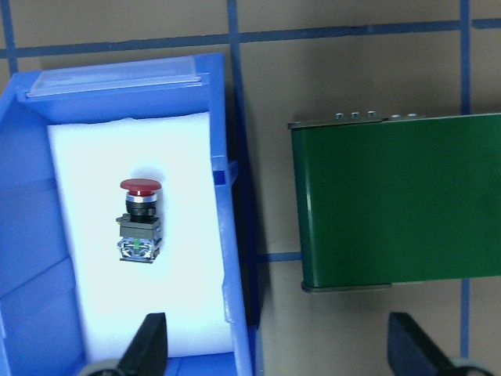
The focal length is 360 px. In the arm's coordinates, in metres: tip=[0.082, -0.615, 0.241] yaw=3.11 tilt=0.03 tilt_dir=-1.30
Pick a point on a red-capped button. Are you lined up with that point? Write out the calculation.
Red-capped button: pixel (139, 187)
Going straight down, the gripper lands at: (267, 222)
Offset right in the image ≈ -0.123 m
Offset up in the image ≈ 0.046 m
Image right, in the arm's axes = (cos(yaw), sin(yaw)) = (cos(3.11), sin(3.11)) = (-1.000, 0.032)
Image up, in the arm's axes = (-sin(yaw), cos(yaw)) = (-0.032, -1.000)
Move = offset right × image right + offset up × image up = -0.123 × (-1.000, 0.032) + 0.046 × (-0.032, -1.000) = (0.122, -0.050) m
Target = tip + move = (0.082, -0.615) + (0.122, -0.050) = (0.204, -0.665) m
Distance to move = √(0.122² + (-0.050)²) = 0.132 m
Lined up (within 0.02 m)? 0.132 ≥ 0.02, so no
